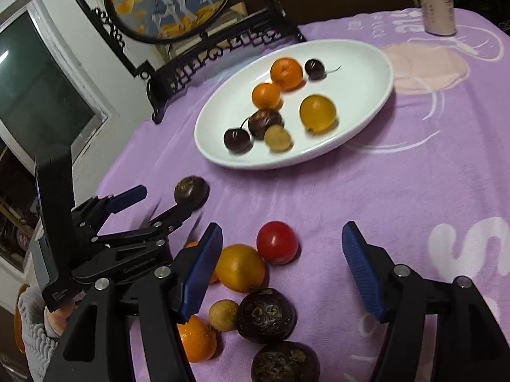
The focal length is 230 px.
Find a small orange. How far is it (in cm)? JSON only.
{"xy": [285, 70], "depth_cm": 28.0}
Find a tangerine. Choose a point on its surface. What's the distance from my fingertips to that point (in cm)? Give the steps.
Where the fingertips would meet: pixel (285, 230), depth: about 12.9 cm
Tangerine: pixel (267, 93), depth: about 27.4 cm
Forward = object depth - fingertip depth = 27.4 - 12.9 = 14.5 cm
Right of the fingertips: about -2.2 cm
Down from the fingertips: about -12.8 cm
Total distance = sqrt(forward^2 + right^2 + down^2) = sqrt(14.5^2 + (-2.2)^2 + (-12.8)^2) = 19.5 cm
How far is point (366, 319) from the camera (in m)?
0.12
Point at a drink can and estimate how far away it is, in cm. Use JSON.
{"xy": [438, 18], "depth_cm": 26.0}
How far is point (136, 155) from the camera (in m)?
0.41
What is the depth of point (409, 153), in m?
0.18
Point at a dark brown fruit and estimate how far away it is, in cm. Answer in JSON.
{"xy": [267, 318], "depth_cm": 12.0}
